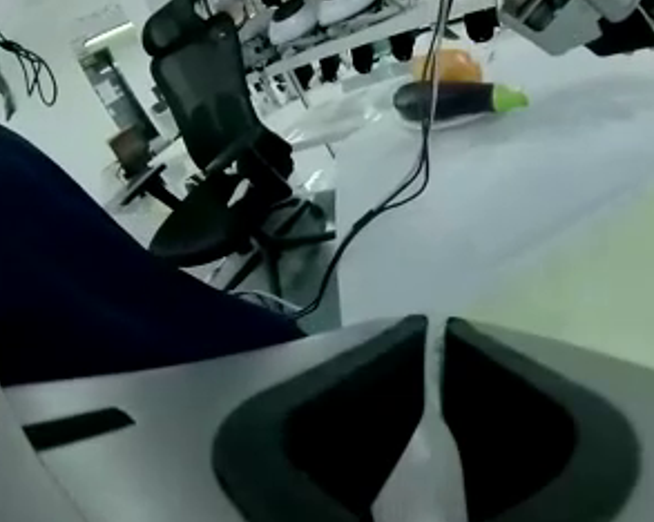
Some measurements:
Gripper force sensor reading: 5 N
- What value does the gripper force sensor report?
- 5 N.
- In this picture, how far from the camera is point column 143, row 210? Measure in metres.
- About 3.607 metres
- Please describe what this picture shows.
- The picture shows a tilted view from a gripper with two dark fingers, facing a white work surface in a room that resembles an office or laboratory.
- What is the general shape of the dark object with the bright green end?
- Elongated and rounded.
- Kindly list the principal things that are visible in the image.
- Visible are a black office chair, a white table, a dark object with a green end, a rounded orange object, hanging cables, dark blue fabric and the gripper.
- please estimate depth for the table at column 610, row 155
Measure in metres.
- About 0.165 metres
